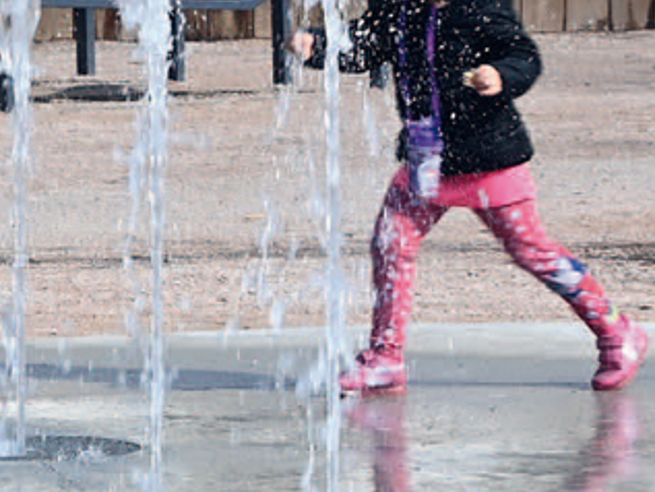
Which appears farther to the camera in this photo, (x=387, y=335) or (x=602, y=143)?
(x=602, y=143)

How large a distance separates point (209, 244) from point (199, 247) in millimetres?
117

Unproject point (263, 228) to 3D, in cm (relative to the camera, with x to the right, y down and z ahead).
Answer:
(-28, -8, 2559)

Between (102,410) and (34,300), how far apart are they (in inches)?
197

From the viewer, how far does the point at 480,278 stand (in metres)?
22.5

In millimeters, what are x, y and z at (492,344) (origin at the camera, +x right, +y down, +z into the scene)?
(508, 302, 18122)

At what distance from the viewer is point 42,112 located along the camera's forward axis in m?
36.9

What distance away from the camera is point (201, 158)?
3185 centimetres

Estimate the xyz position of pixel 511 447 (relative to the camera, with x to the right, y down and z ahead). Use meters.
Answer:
(0.45, 0.49, 14.32)

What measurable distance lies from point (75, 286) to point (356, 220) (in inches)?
249

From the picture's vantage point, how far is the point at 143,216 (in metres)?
26.6

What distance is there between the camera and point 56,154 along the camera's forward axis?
1270 inches

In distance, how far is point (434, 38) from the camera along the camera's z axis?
16.1 metres

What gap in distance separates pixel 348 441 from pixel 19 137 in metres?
3.53

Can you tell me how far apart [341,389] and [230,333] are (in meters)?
2.71

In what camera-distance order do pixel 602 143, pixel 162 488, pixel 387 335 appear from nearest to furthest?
pixel 162 488 < pixel 387 335 < pixel 602 143

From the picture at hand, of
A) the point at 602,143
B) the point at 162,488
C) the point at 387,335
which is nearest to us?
the point at 162,488

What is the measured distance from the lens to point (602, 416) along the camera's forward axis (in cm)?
1526

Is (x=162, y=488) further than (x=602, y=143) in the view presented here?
No

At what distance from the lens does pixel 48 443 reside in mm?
14706

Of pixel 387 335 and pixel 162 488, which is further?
pixel 387 335

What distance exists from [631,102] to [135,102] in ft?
11.0

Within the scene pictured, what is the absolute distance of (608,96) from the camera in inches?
1509
